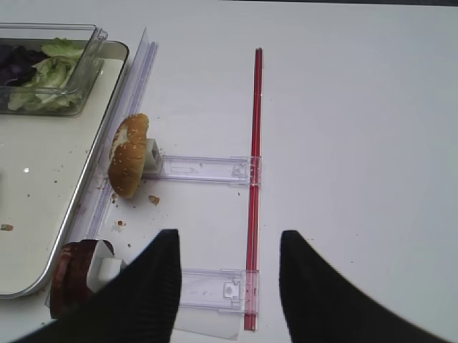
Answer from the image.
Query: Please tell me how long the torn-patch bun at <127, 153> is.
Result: It's about 8.4 cm long.
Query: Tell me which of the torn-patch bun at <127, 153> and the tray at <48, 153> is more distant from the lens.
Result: The tray, I'd say.
